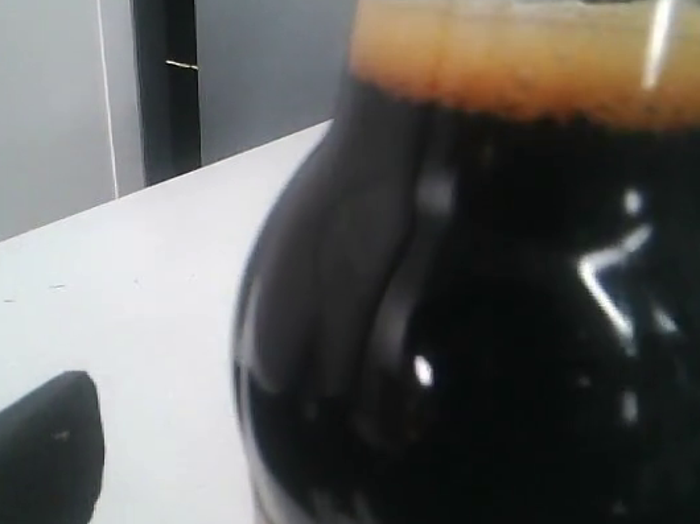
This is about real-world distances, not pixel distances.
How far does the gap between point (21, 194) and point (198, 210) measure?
493 mm

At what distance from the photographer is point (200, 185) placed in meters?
0.528

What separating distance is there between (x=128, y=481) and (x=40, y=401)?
18.8 cm

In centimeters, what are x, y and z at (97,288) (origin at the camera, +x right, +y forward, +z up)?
(-15.3, 39.4, -1.6)

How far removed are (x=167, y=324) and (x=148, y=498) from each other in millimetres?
119

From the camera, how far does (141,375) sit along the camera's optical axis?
1.083 feet

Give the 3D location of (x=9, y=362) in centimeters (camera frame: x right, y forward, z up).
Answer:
(-17.2, 33.2, -5.1)

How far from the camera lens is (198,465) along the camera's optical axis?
0.926 ft

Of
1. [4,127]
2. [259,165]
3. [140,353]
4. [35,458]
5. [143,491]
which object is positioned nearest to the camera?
[35,458]

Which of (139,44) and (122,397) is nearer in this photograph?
(122,397)

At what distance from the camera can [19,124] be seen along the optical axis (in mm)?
821

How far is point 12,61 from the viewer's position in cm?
78.6

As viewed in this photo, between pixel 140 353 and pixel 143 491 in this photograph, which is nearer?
pixel 143 491

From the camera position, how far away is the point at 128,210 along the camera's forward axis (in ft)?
1.579

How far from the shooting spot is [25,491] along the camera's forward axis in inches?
3.73

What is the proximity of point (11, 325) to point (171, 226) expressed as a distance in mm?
131

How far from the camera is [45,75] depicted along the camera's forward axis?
2.703 feet
